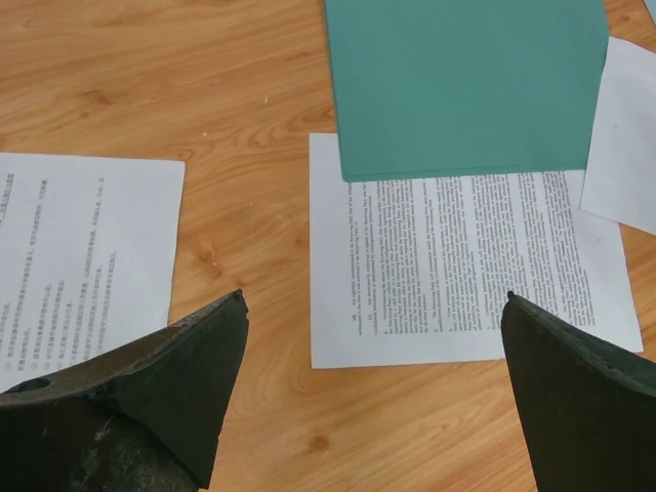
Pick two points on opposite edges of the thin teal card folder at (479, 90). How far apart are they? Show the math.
Actual size: about 27.7 cm
Endpoints: (334, 90), (598, 90)
Size in pixels = 598 - 334 = 264 px
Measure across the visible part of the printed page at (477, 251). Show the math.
Actual size: about 29.3 cm
Endpoints: (311, 251), (622, 251)
Size in pixels = 622 - 311 = 311 px
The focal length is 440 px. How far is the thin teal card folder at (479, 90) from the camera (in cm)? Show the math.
Distance from the camera = focal length * actual size / size in pixels = 440 * 27.7 / 264 = 46.2 cm
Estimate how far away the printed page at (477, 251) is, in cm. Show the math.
Distance from the camera = focal length * actual size / size in pixels = 440 * 29.3 / 311 = 41.5 cm
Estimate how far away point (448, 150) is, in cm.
42.2
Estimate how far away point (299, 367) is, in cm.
35.4
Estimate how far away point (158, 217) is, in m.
0.368
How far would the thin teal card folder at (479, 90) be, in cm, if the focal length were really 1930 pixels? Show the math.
Distance from the camera = focal length * actual size / size in pixels = 1930 * 27.7 / 264 = 202.5 cm
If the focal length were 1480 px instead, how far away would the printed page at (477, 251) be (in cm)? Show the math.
Distance from the camera = focal length * actual size / size in pixels = 1480 * 29.3 / 311 = 139.4 cm
